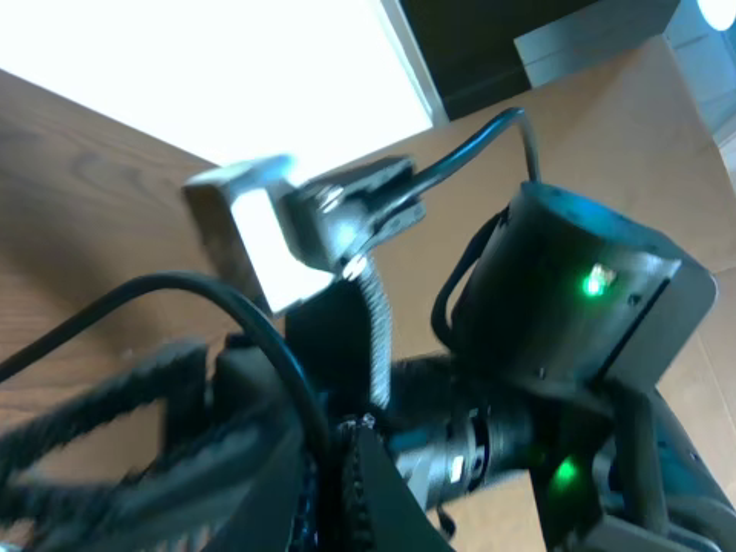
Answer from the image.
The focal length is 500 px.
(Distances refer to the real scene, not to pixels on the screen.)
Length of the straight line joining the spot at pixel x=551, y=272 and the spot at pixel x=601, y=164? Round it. approximately 32 inches
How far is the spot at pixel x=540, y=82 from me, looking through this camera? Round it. approximately 37 inches
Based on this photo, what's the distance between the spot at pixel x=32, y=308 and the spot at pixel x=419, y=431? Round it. approximately 17 inches
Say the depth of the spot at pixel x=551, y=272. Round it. approximately 7 inches
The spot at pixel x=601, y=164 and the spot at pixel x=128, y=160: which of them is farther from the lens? the spot at pixel x=601, y=164
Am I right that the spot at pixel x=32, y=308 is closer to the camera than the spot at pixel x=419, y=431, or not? no
